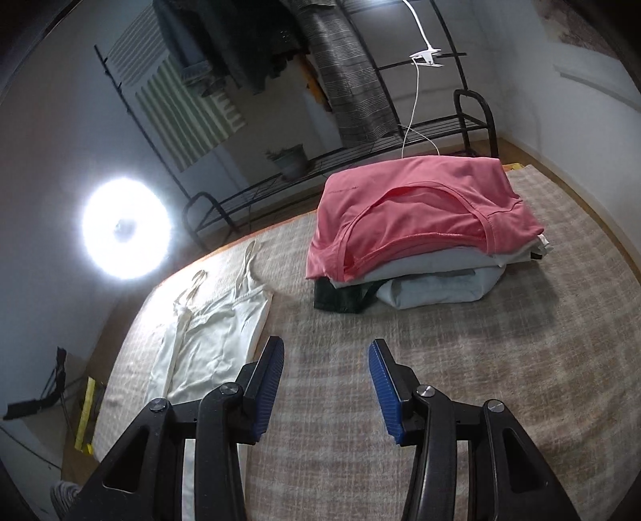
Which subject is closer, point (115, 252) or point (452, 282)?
point (452, 282)

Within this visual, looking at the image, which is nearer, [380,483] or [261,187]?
[380,483]

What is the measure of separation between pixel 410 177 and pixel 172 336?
499mm

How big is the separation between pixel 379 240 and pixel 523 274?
0.178 m

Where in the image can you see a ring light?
[123, 228]

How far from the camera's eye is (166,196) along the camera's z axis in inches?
44.59

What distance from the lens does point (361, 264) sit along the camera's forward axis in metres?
0.263

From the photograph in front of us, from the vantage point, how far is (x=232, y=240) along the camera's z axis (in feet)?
4.565

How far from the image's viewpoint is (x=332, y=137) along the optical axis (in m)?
1.257

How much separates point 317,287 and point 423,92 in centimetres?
135.5

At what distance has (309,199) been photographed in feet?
4.245

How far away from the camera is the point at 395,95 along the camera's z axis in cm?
102.7

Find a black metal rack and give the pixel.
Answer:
(400, 140)

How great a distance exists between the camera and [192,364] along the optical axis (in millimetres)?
346

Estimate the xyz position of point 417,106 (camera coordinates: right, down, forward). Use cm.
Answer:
(53.2, -95.7, 105.6)

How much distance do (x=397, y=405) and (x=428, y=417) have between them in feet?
0.038

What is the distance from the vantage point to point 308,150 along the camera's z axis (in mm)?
1327

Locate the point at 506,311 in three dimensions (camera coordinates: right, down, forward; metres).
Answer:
(0.189, 0.035, 0.200)

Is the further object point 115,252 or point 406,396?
point 115,252
